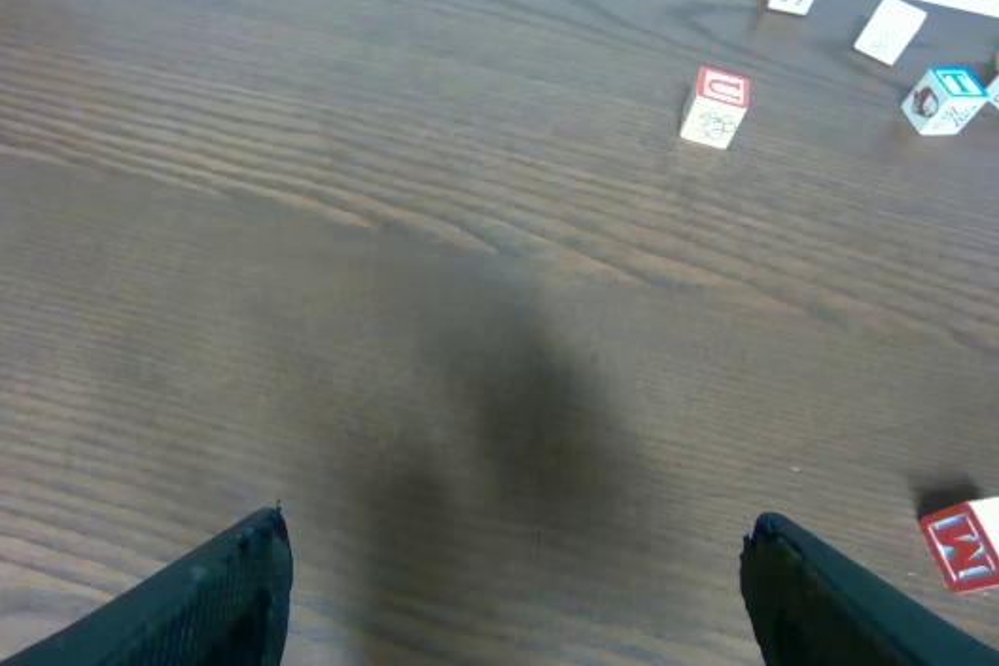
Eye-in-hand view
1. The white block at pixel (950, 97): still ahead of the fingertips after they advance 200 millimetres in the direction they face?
Yep
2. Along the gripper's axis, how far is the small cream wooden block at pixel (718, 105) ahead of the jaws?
11.6 inches
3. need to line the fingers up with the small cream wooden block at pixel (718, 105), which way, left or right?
Right
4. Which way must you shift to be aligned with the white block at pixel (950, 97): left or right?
Right
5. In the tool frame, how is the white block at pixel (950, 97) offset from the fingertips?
Right 10.6 inches / up 1.3 inches / forward 13.1 inches
